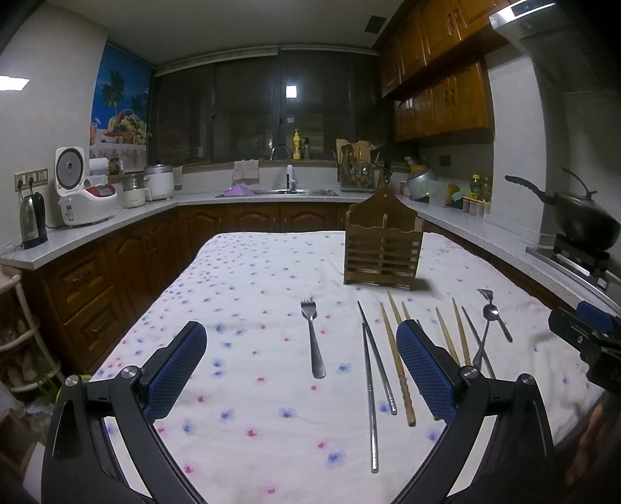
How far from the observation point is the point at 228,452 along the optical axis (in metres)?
0.146

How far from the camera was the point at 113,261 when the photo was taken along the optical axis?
85.7cm

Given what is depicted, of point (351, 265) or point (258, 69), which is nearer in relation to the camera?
point (351, 265)

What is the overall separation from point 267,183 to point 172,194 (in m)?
0.797

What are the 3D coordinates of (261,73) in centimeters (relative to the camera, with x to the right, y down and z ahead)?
(-35.8, -171.8, 177.6)

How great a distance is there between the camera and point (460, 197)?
1.218 m

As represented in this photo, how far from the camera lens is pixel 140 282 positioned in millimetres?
1072

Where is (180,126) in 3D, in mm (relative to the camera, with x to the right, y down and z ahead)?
(-1171, -1271, 1915)

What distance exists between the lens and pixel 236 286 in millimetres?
439

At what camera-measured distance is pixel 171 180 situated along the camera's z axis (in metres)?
1.634

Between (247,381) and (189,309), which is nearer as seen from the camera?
(247,381)

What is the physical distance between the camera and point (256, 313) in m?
0.361

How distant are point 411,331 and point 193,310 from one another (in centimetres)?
35.0

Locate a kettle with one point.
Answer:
(33, 221)

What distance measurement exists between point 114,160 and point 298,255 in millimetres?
1826

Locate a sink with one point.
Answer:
[295,192]

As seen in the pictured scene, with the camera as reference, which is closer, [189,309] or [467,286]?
[189,309]

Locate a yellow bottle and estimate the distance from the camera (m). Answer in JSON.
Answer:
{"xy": [296, 144], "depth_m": 1.838}

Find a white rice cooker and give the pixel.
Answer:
(84, 194)

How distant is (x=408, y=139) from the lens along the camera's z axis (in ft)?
5.290

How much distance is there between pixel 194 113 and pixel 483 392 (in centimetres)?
256.1
